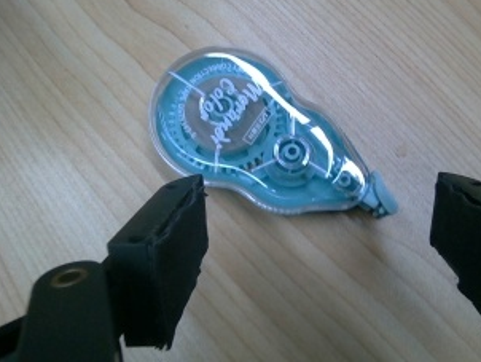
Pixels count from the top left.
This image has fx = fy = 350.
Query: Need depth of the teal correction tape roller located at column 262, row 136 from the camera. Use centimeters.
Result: 11.9 cm
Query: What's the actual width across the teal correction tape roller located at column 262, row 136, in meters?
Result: 0.041 m
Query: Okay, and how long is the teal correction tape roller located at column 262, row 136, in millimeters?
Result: 75 mm
